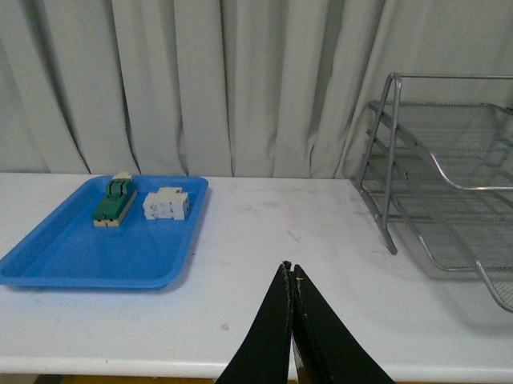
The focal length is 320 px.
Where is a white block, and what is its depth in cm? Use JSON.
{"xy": [165, 204], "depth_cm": 57.8}
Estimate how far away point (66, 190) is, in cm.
68.7
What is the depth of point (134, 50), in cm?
58.2
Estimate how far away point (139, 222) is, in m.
0.587
